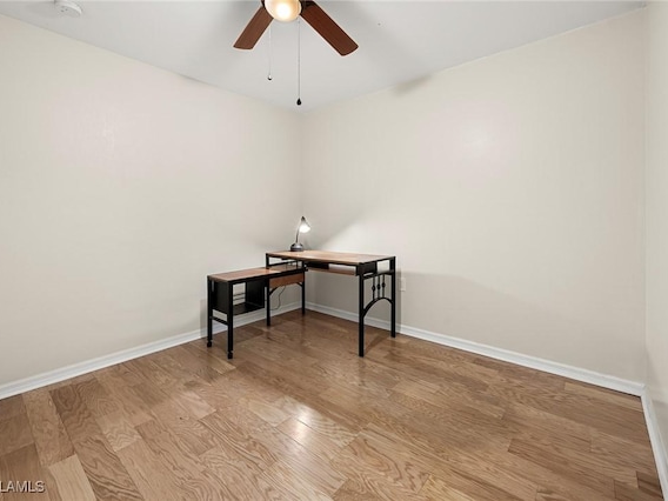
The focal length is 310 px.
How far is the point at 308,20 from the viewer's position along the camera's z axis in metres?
1.64

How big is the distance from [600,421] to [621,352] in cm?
53

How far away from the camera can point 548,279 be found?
210 cm

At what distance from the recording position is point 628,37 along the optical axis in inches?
69.7

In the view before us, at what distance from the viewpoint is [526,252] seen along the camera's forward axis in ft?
7.15

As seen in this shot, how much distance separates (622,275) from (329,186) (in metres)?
2.51

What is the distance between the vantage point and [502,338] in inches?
91.1

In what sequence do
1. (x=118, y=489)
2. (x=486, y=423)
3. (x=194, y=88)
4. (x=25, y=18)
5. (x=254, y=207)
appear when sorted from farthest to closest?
(x=254, y=207) → (x=194, y=88) → (x=25, y=18) → (x=486, y=423) → (x=118, y=489)

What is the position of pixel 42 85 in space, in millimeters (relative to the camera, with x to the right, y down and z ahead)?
(-1827, -1039, 2005)

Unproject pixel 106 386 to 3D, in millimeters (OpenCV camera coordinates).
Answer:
(-1442, 862, 2017)

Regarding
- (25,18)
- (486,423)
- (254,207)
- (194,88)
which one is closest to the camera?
(486,423)

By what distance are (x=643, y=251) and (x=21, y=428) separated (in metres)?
3.47

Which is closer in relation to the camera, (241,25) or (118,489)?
(118,489)

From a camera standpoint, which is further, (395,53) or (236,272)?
(236,272)

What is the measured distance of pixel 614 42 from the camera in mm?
1815

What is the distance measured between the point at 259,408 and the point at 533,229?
2108 millimetres

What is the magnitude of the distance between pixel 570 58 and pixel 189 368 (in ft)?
10.8

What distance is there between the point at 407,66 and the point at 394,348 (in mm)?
2259

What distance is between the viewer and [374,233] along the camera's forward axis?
304 cm

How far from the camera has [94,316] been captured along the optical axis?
2.25 metres

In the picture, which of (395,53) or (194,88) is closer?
(395,53)

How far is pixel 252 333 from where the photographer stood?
9.52ft

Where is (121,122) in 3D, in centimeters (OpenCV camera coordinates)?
(-155, -94, 232)
